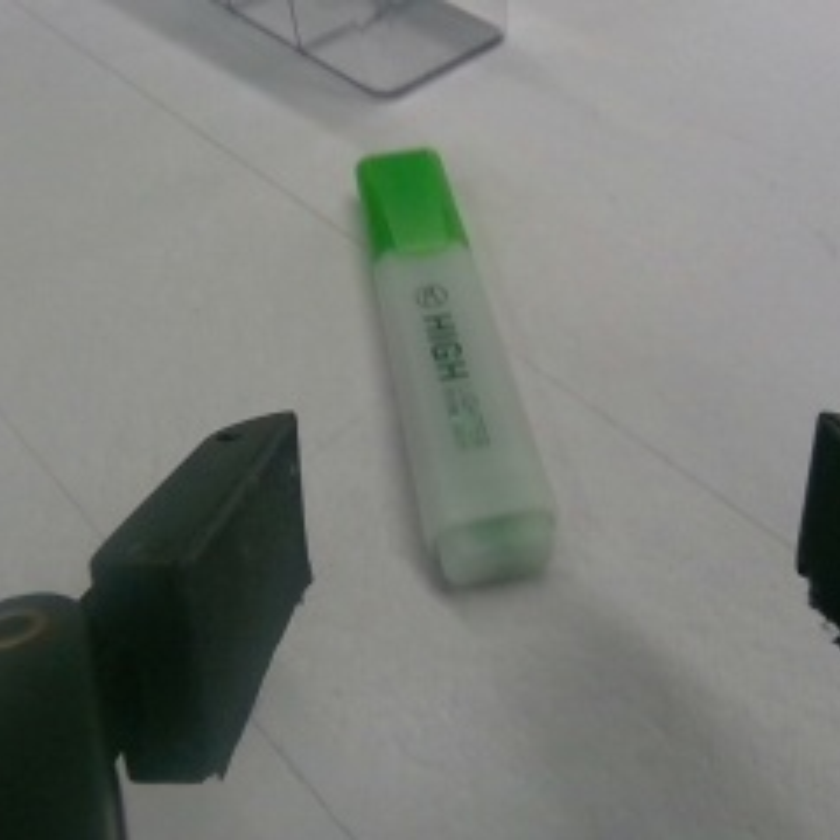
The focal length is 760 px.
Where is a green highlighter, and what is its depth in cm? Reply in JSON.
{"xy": [453, 369], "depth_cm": 15.9}
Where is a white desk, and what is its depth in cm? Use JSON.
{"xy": [827, 211], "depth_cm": 21.1}
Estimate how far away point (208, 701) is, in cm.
7.0
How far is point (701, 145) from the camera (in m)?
0.228
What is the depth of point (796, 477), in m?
0.161
